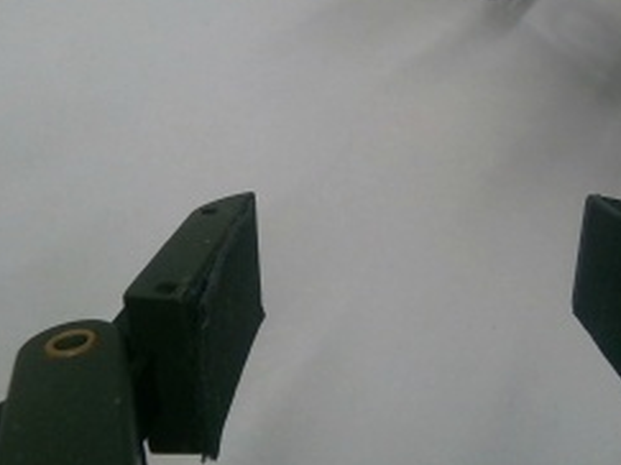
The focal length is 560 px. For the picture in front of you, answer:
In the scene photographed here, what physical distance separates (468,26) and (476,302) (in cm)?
18.5

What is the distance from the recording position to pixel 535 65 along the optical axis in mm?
317

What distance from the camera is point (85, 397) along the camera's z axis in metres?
0.06

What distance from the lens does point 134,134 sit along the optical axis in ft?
0.71

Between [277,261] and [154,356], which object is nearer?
[154,356]

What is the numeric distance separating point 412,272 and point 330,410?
0.212 ft

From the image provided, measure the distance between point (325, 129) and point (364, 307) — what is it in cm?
8.5

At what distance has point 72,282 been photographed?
0.587 feet

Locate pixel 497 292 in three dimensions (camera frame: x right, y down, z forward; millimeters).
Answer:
(76, 24, 220)

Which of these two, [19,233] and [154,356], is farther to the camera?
[19,233]

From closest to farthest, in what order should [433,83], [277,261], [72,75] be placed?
[277,261]
[72,75]
[433,83]

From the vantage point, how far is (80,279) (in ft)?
0.59

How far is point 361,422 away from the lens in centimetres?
17.8

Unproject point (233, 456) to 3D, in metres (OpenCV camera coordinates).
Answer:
(-0.022, 0.065, 0.163)

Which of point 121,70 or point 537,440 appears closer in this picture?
point 537,440

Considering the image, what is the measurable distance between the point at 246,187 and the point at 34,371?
5.95 inches

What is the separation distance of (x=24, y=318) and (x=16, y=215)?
3.6 centimetres

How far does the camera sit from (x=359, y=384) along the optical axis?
0.18 metres

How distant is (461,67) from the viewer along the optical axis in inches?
11.65

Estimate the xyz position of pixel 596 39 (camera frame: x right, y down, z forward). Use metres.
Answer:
(0.194, -0.131, 0.356)

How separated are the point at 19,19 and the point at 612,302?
0.24 m

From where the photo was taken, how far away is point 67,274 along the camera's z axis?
0.590ft

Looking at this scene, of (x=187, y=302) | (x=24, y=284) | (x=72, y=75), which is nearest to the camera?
(x=187, y=302)
